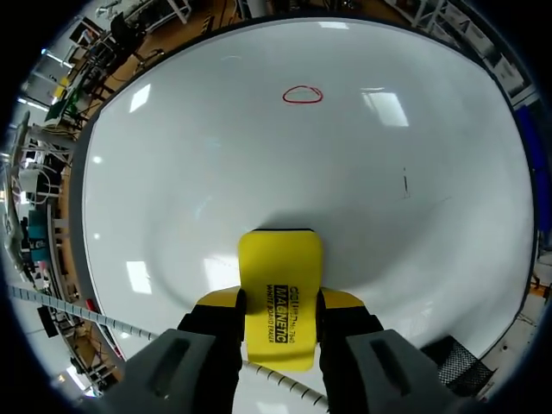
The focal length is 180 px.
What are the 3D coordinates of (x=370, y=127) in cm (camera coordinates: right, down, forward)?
(7.3, -6.8, 12.3)

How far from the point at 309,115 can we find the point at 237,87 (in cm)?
7.5

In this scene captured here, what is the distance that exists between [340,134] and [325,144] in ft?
0.05

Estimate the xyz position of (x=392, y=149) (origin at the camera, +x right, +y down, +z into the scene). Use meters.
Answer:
(0.090, -0.050, 0.121)

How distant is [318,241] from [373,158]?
0.08m

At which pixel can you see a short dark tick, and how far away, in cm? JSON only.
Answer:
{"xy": [404, 184], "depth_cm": 11.8}

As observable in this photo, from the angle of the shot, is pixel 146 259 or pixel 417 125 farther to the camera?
pixel 146 259

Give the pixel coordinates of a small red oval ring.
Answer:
(303,96)

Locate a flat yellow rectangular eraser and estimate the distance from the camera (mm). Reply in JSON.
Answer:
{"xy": [278, 263], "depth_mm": 94}

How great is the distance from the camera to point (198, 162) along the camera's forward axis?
0.14 meters

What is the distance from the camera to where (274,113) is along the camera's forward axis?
134 millimetres

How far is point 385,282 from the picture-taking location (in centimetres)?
11.8

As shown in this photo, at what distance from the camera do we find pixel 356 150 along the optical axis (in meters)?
0.12

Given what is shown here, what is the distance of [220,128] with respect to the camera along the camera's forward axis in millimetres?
139

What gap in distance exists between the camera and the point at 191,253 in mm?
138

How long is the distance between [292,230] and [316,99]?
0.364 ft

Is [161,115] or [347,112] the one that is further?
[161,115]

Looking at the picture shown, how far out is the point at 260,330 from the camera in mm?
91

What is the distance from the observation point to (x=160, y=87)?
6.10 inches
